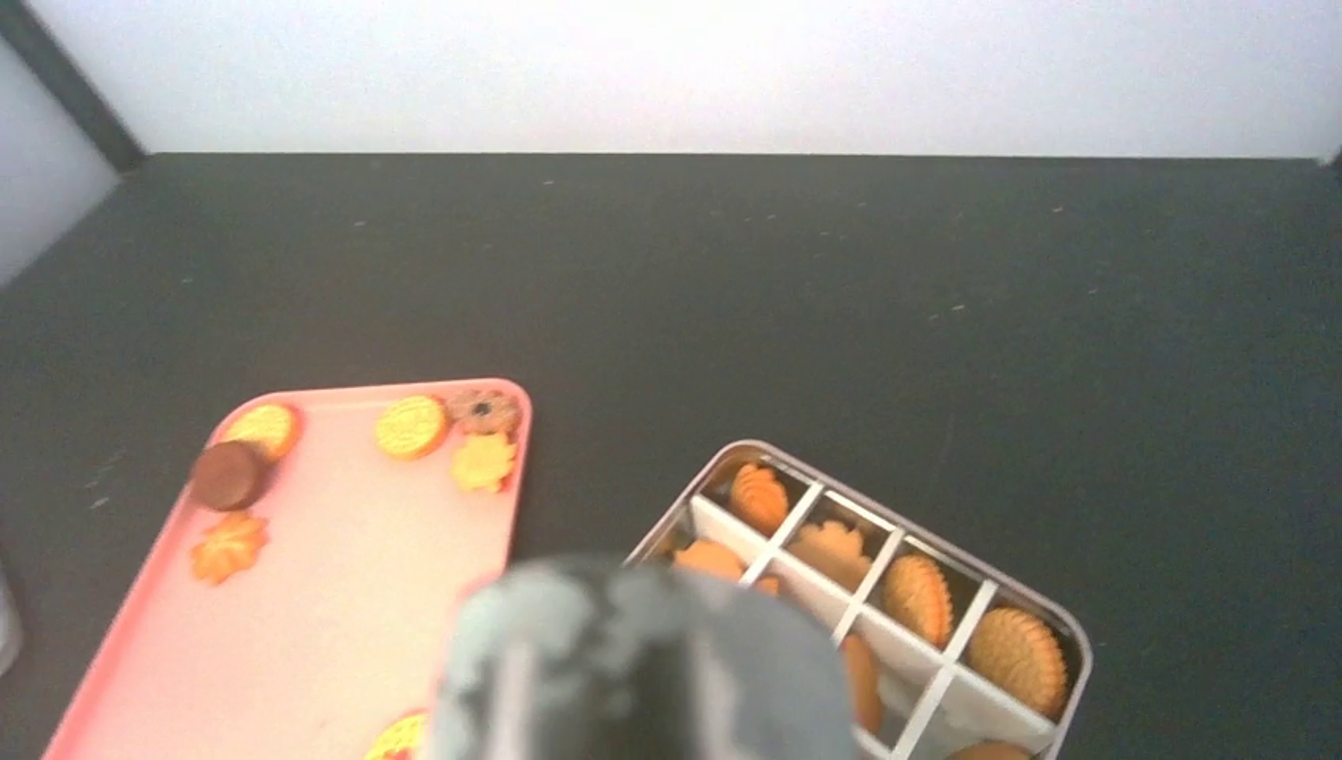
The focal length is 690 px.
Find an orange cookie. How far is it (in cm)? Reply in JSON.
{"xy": [1013, 656], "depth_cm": 28.5}
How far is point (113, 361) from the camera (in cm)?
53.8
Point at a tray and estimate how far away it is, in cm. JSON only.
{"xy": [272, 664], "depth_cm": 36.1}
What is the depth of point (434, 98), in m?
0.661
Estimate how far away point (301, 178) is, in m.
0.683
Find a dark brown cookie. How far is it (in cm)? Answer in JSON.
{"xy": [230, 463], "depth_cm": 42.1}
